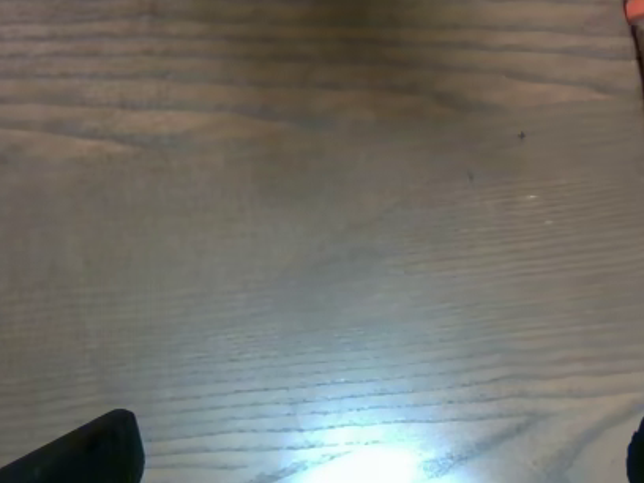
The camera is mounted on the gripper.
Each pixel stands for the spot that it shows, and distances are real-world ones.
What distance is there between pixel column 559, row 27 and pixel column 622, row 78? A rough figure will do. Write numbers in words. five centimetres
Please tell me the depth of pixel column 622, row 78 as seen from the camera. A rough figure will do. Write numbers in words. twenty-nine centimetres
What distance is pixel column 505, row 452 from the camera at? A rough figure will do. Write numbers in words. twenty-eight centimetres
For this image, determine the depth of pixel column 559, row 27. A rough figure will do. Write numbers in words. twenty-nine centimetres
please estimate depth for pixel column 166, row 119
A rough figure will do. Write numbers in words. twenty-nine centimetres
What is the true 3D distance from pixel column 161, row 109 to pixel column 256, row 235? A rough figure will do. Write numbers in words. eight centimetres
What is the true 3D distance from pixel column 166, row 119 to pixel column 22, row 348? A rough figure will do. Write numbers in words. fourteen centimetres
